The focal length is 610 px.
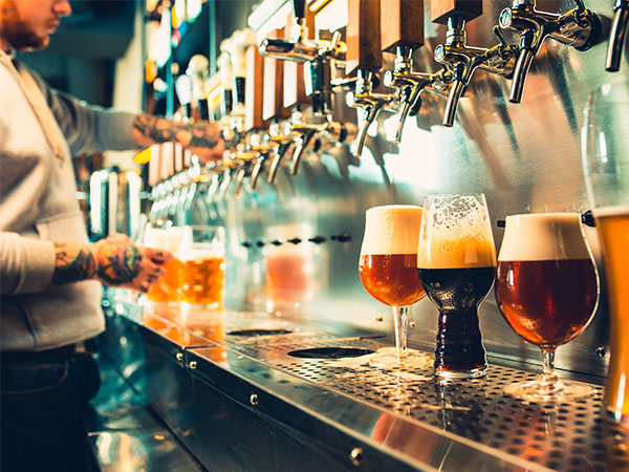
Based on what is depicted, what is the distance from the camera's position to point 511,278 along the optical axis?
2.44 feet

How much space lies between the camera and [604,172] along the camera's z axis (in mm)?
586

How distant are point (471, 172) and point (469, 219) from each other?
355 millimetres

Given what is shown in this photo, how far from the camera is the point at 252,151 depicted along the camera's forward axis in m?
1.94

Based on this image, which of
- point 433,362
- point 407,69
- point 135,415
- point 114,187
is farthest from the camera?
point 114,187

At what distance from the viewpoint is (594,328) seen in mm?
919

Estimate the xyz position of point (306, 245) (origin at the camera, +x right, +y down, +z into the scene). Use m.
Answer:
(-0.02, 0.03, 1.88)

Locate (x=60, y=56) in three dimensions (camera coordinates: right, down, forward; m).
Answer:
(-2.60, -1.84, 6.27)

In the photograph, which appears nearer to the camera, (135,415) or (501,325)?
(501,325)

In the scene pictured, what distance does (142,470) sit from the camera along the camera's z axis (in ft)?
3.67

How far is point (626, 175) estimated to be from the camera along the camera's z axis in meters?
0.57

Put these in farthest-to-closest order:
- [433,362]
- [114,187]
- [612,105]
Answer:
[114,187]
[433,362]
[612,105]

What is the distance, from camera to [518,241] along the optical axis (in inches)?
29.2

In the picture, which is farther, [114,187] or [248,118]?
[114,187]

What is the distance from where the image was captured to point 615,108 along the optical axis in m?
0.58

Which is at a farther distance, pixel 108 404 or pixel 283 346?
pixel 108 404

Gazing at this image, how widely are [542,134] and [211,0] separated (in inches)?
91.9

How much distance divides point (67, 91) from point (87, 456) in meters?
6.11

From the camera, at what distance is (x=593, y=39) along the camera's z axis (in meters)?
0.92

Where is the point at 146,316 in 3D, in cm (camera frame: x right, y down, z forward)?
(-52, 25, 188)

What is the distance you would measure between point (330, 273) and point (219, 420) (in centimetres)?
77

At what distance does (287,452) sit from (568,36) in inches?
28.6

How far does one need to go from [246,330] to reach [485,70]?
0.83 metres
